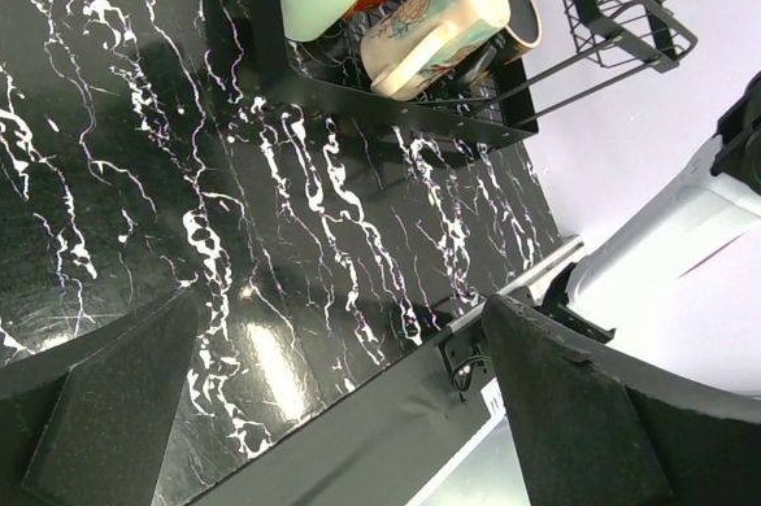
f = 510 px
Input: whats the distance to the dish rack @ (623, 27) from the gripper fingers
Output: The gap from the gripper tips to the dish rack @ (623, 27) is around 439 mm.
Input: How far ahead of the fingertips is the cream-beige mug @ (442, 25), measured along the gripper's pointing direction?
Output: Depth-wise, along the approach, the cream-beige mug @ (442, 25) lies in front of the fingers by 390 mm.
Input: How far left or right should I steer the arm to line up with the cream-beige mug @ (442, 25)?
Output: I need to move sideways to line up with the cream-beige mug @ (442, 25), and the move is 90 mm to the right.
